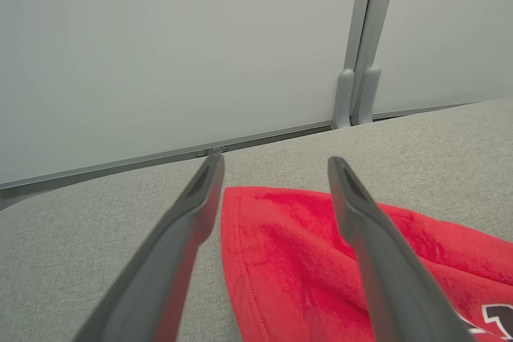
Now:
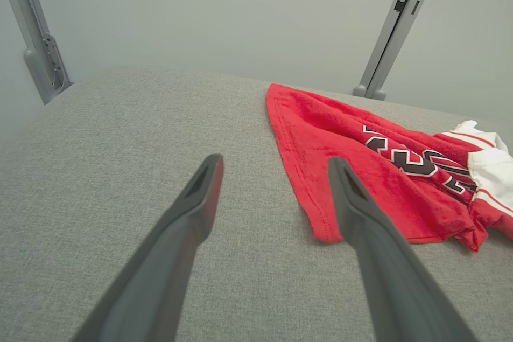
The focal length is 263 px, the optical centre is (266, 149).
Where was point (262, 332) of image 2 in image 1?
out of view
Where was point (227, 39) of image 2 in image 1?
[153, 73]
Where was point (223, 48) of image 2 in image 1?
[152, 85]
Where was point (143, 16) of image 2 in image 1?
[27, 83]
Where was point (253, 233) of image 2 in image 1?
out of view
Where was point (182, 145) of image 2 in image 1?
out of view
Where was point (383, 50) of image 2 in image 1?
[364, 18]
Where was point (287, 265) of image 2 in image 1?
out of view
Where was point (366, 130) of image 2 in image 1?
hidden
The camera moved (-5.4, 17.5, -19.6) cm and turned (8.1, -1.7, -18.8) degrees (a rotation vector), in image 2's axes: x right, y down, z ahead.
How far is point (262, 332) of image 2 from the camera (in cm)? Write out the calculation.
In image 1: out of view, so can't triangulate
Estimated depth ~ 19.2 cm
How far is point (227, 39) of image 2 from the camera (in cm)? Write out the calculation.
In image 1: (153, 73)
Lens distortion: small
With the camera's turn undone = (153, 73) rotated by (-8.1, 1.7, 18.8) degrees = (189, 83)
Parallax in y = 83 - 39 = 44 px
Pixels from centre = 83 - 149 = -66 px
Depth = (focal length * move down - pixels from centre * move ahead) / parallax = (263 * 17.5 - (-66) * (-19.6)) / 44 = (4602.5 - 1293.6) / 44 = 3308.9 / 44 = 75.2 cm
